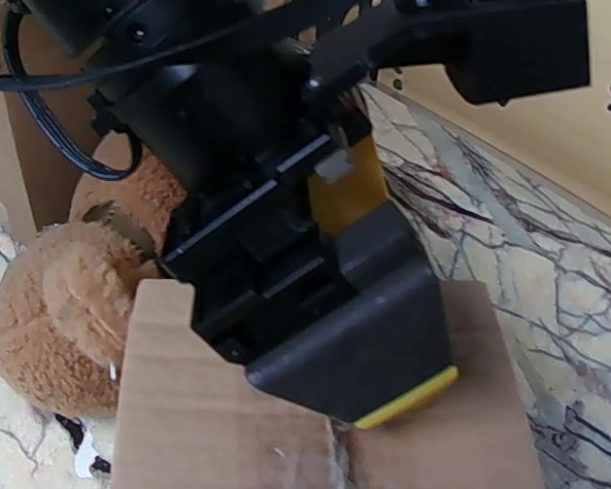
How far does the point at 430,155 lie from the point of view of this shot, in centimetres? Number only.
58.2

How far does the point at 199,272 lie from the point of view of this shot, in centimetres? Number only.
17.9

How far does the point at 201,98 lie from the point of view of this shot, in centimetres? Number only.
17.6

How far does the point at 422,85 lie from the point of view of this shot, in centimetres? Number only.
65.0

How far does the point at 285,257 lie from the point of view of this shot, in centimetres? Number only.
17.6

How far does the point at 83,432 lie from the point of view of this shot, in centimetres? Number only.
36.5

